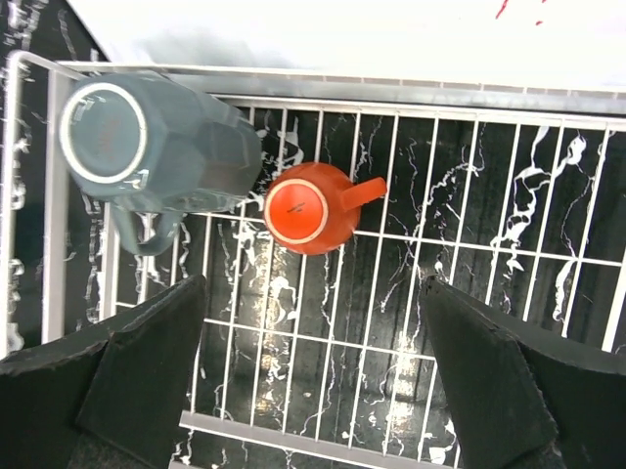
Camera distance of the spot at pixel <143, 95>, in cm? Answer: I'd say 17.8 centimetres.
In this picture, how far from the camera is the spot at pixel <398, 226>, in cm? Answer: Roughly 31.3 centimetres.
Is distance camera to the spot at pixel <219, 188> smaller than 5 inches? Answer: no
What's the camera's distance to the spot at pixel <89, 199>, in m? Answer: It's 0.366 metres away.
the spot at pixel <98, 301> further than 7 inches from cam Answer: yes
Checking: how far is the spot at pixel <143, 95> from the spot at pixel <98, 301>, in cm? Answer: roughly 27.2 centimetres
